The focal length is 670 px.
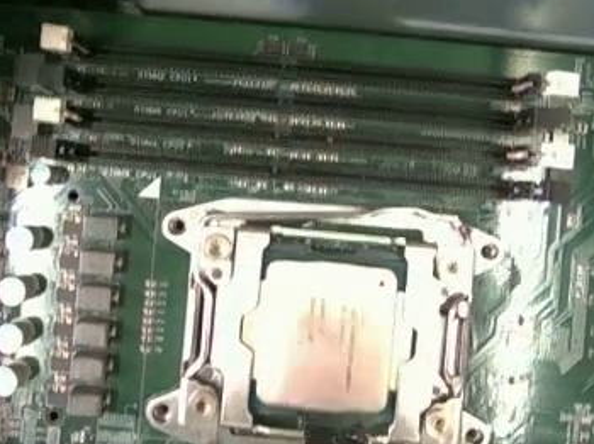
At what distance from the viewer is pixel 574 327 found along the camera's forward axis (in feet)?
0.673

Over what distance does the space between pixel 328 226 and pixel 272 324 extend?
3.3 cm

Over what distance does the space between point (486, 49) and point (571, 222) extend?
59 mm

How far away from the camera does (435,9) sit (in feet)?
0.591

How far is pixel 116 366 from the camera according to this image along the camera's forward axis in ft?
0.665

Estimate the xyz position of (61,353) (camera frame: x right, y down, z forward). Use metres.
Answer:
(-0.070, 0.039, 0.201)

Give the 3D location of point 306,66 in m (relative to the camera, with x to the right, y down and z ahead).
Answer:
(0.003, -0.047, 0.199)

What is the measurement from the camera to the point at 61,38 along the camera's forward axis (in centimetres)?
18.1

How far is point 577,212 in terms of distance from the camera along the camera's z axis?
204mm

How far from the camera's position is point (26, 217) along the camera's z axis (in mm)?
201

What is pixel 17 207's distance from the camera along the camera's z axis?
200 millimetres

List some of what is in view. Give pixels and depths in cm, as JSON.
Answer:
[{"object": "chip", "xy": [328, 338], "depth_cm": 19.6}, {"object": "cover", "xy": [433, 260], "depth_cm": 19.8}, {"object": "socket", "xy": [201, 331], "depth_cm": 19.9}]

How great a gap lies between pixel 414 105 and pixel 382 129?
0.040 feet

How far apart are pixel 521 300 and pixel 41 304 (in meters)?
0.144

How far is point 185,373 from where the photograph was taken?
0.198 metres
